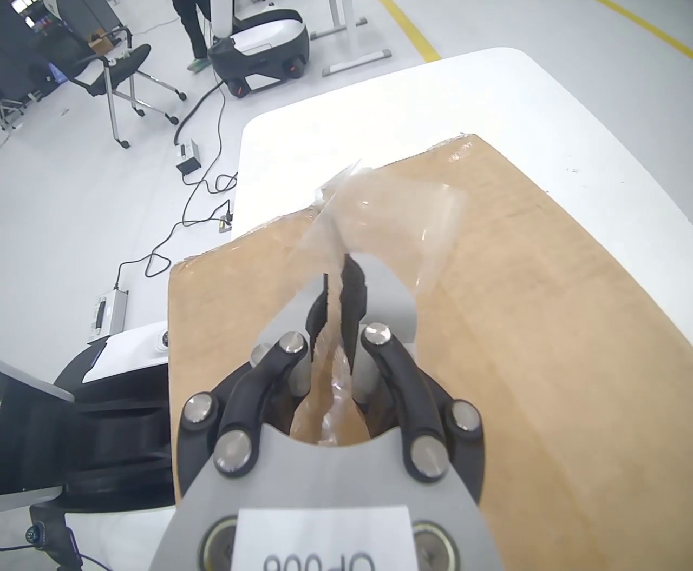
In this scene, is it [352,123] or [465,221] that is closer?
[465,221]

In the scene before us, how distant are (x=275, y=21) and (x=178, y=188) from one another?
118.6 cm

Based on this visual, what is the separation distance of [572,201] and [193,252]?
1.373 metres

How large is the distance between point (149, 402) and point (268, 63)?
1.898 m

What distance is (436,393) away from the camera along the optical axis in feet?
0.244

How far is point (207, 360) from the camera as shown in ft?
0.462

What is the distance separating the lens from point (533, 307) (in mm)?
112

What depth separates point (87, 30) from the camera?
8.274ft

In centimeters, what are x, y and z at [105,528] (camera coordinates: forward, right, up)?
(46.9, -49.4, -54.4)

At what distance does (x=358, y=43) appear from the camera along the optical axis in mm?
1780

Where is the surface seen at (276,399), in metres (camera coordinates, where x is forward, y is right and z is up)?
(0.073, -0.018, -0.036)

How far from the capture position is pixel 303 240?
0.163 m

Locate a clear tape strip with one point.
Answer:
(390, 216)

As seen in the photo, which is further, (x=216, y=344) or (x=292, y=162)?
(x=292, y=162)

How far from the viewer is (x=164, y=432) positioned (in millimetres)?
611

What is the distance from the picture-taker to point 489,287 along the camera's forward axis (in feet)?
0.399

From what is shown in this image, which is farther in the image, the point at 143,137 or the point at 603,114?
the point at 143,137

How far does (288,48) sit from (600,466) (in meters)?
2.081
